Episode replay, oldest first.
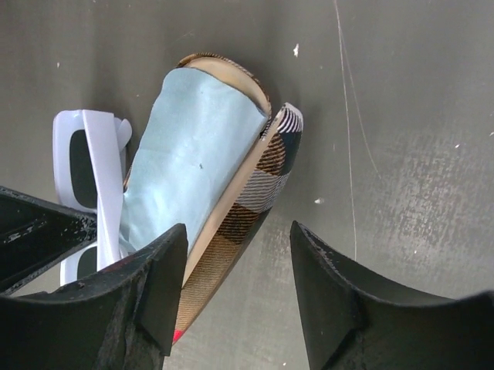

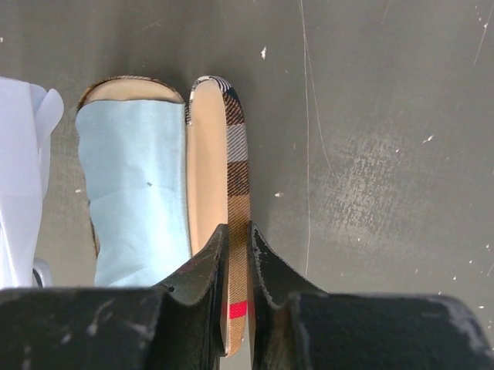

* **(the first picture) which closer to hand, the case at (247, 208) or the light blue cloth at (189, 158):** The case.
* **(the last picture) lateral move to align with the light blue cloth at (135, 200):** 6.3 cm to the left.
